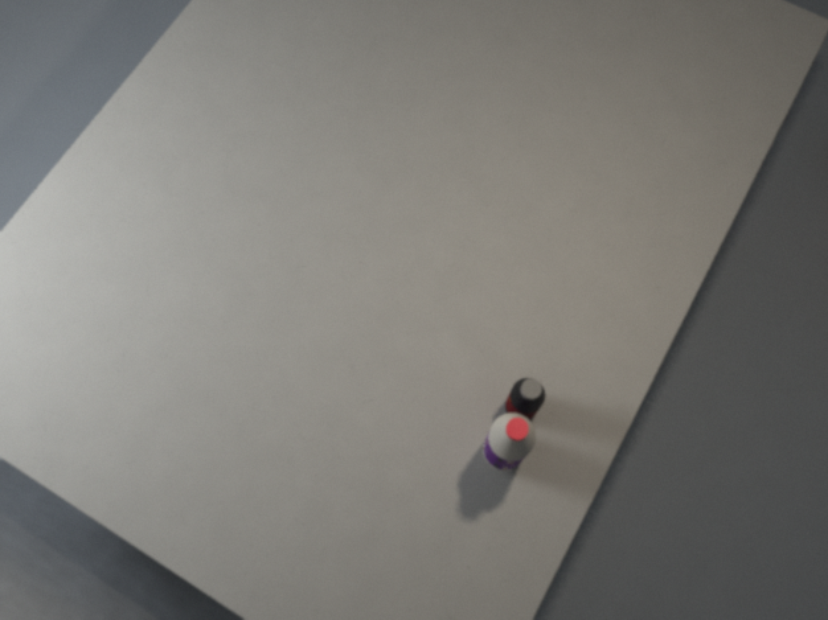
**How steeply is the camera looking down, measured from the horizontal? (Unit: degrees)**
72°

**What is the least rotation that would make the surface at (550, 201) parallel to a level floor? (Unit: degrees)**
0°

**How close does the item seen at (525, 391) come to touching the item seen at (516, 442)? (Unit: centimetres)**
1.7 centimetres

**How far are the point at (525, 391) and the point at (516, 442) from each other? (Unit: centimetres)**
9.4 centimetres

